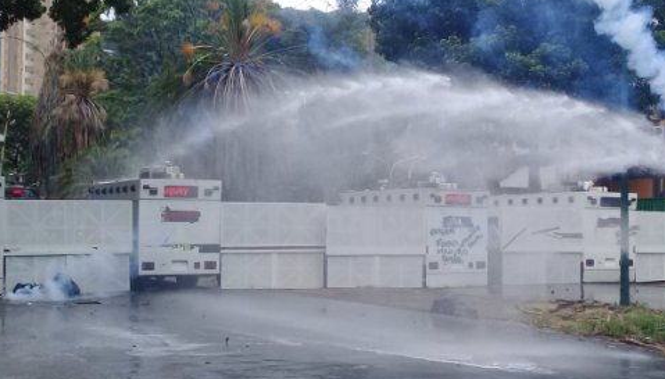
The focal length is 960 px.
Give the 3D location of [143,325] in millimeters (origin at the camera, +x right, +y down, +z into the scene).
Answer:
(-3286, 2369, 16821)

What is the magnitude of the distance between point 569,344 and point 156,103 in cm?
2527

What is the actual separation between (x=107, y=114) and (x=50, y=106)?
9.06ft

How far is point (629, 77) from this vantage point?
2419cm

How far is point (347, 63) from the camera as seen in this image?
3564 cm

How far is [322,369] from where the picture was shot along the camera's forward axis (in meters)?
12.0

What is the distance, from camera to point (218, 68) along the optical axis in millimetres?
32853

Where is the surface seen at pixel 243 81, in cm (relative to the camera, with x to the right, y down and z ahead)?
(-298, -364, 3243)

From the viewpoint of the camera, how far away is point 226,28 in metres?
33.3

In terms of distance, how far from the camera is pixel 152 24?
43455mm

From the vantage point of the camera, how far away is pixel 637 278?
28.2 metres

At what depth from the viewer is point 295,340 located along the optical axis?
49.1ft

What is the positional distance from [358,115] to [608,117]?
10.4 metres

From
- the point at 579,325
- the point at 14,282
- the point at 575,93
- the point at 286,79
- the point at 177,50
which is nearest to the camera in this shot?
the point at 579,325

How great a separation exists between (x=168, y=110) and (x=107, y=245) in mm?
12840

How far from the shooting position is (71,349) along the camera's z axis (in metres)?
13.8

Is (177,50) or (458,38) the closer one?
(458,38)

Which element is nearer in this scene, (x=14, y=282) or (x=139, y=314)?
(x=139, y=314)

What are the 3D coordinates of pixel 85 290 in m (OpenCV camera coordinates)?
(-5.92, 2.43, 23.20)

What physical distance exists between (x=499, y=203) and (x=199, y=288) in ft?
27.8

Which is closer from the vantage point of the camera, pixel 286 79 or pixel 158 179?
pixel 158 179

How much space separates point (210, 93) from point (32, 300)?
12.9m

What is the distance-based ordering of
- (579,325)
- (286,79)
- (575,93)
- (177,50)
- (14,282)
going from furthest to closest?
(177,50), (286,79), (575,93), (14,282), (579,325)
